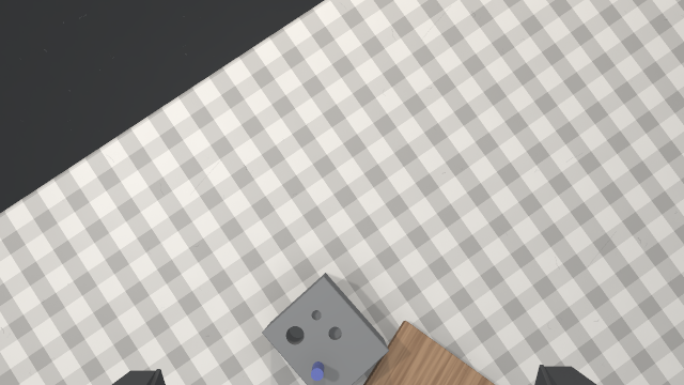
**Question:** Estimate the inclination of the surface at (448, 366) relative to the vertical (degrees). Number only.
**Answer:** 78

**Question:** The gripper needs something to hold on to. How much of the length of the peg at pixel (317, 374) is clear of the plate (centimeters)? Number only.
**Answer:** 1.6

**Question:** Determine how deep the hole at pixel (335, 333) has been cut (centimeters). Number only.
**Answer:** 0.7

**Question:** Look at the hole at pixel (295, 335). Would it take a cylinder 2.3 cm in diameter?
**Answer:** No.

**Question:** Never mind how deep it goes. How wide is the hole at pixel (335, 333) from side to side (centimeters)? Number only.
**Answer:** 0.8

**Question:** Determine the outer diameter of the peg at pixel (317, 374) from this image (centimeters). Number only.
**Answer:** 0.7

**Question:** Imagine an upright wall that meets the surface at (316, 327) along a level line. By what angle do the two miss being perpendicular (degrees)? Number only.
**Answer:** 0

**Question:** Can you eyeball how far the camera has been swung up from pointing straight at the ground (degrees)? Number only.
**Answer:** 5

